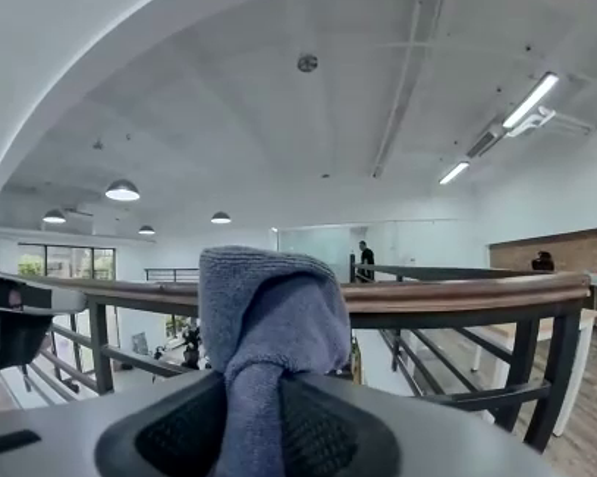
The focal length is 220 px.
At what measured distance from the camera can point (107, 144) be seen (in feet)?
10.656

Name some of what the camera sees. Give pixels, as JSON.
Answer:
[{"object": "blue cloth", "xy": [269, 333]}]

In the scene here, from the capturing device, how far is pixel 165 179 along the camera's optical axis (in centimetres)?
534.8

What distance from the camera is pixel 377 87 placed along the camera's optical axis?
10.221ft

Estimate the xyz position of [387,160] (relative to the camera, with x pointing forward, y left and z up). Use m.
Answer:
(5.176, -2.138, 1.829)

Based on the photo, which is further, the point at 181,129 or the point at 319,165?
the point at 319,165

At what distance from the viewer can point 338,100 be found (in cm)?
343.7

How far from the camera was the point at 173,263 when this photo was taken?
24.400 ft

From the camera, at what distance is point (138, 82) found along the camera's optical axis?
7.454 feet

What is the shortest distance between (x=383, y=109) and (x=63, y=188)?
801.2 cm

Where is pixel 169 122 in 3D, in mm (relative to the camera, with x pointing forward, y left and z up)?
(3304, 2179, 2136)

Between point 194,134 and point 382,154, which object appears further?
point 382,154

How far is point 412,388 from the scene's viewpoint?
4.019ft

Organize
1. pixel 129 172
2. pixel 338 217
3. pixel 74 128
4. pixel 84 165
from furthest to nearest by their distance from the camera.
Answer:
pixel 338 217 → pixel 129 172 → pixel 84 165 → pixel 74 128

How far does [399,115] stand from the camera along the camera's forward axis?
11.571 ft

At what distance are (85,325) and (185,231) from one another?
4.908m

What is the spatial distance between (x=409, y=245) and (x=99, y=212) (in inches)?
334.32

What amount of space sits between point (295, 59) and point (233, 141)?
2232 millimetres
